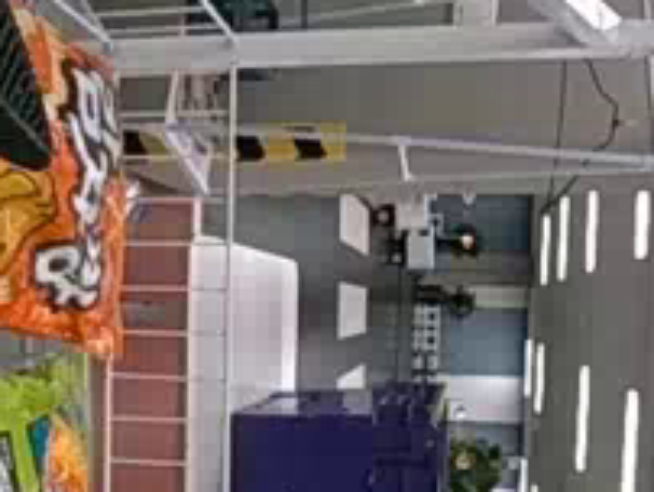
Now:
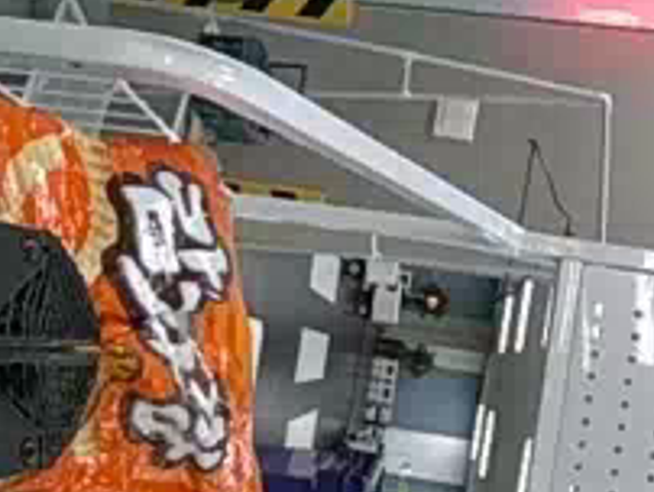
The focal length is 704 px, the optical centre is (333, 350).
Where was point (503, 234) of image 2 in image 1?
[598, 26]
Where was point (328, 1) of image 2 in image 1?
out of view
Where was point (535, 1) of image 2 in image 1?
out of view
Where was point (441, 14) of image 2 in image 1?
out of view
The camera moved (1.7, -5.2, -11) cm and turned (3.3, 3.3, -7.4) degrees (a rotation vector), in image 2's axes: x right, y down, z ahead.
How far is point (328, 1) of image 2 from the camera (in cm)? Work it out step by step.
In image 1: out of view, so can't triangulate
Estimated depth ≈ 222.6 cm
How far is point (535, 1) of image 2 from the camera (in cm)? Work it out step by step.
In image 1: out of view, so can't triangulate
Estimated depth ≈ 214.0 cm
